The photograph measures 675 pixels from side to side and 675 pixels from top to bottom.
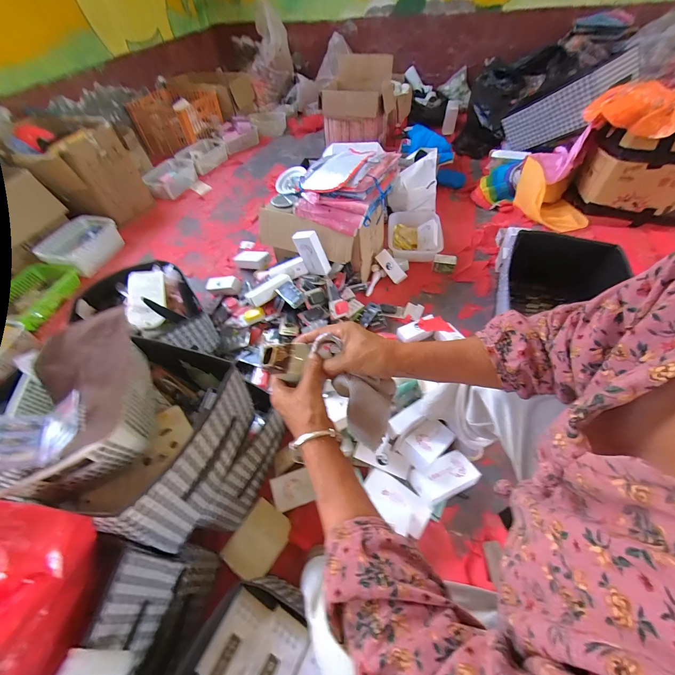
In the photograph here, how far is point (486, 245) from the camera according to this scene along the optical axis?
4.119 feet

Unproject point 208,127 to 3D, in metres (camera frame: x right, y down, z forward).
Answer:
(-0.819, -1.332, 1.872)

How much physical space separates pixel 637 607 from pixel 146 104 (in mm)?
2690

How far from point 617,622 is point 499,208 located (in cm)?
161.2

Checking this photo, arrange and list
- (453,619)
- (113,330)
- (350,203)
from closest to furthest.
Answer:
(453,619), (113,330), (350,203)

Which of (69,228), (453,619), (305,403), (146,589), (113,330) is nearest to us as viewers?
(453,619)

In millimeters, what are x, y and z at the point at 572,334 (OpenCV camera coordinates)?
(232, -3, 292)

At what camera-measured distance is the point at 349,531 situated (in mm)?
253

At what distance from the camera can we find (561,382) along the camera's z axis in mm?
308

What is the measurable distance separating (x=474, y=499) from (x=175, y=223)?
174.8cm

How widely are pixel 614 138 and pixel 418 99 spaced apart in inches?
56.31

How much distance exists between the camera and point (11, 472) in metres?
0.431

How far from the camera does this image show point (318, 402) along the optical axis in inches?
13.17

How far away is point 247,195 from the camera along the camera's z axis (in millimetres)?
1633

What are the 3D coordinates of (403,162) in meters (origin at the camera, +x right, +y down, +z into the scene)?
(0.297, -0.783, 1.322)

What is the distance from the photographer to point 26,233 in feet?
4.241

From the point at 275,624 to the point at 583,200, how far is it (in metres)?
1.779

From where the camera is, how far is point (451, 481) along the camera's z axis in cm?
66.3

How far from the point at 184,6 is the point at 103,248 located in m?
1.654

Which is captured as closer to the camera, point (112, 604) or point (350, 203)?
point (112, 604)

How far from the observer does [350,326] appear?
1.235 feet

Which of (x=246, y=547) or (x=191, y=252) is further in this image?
(x=191, y=252)
